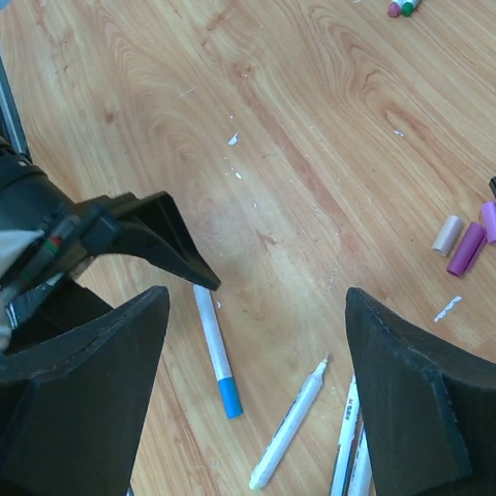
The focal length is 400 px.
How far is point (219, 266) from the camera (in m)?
0.369
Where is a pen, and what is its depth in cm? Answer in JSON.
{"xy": [281, 439], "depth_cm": 29.9}
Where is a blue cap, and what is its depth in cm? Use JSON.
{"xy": [226, 384], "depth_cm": 32.4}
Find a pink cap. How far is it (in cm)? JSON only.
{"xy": [490, 214], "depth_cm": 29.9}
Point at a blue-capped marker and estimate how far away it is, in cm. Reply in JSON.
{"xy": [210, 331], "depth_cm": 34.5}
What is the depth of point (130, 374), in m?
0.112
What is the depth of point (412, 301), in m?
0.307
